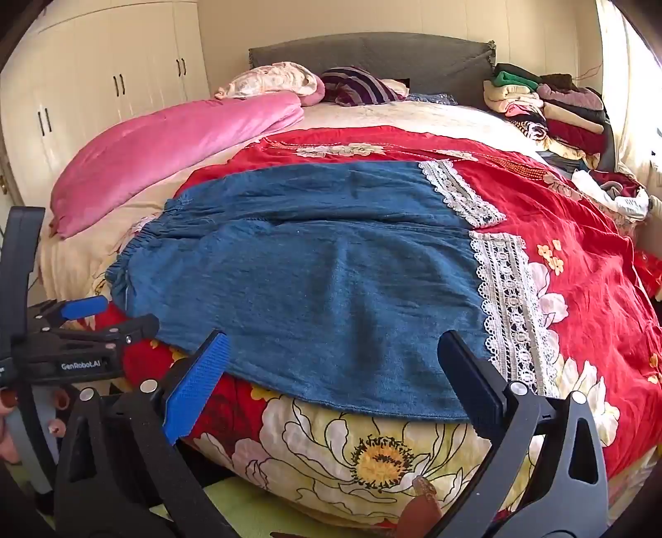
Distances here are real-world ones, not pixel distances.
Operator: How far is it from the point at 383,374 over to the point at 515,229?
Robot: Estimated: 0.259 m.
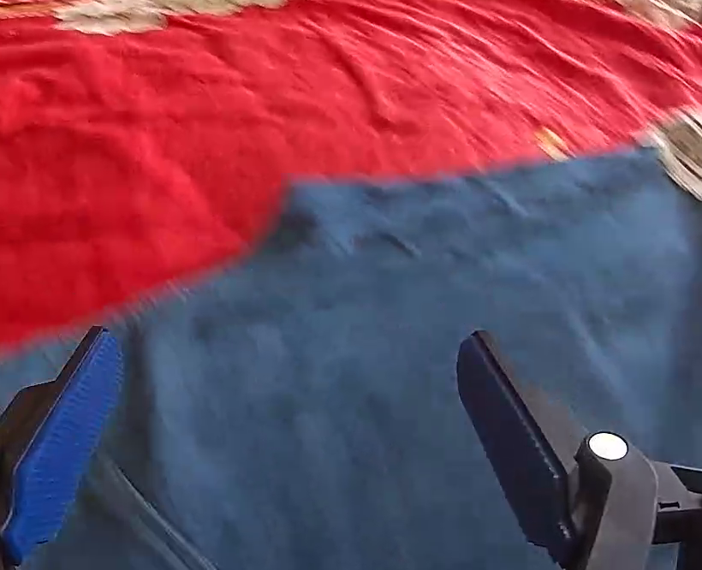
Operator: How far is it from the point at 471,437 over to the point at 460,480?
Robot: Estimated: 0.015 m.
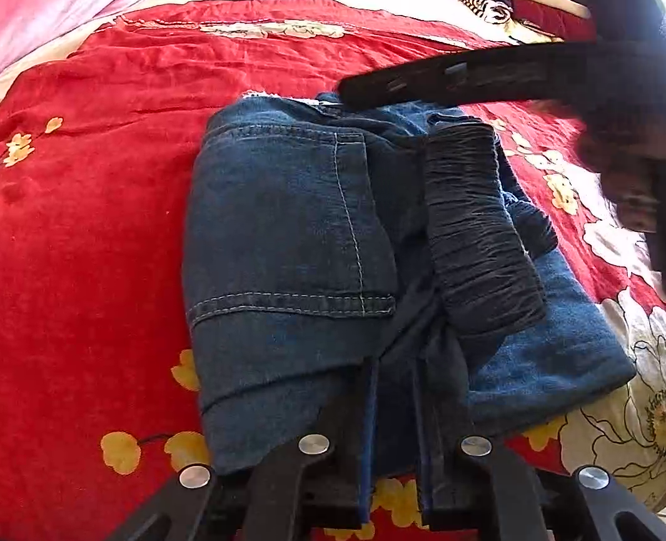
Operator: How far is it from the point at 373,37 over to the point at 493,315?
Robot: Estimated: 0.464 m.
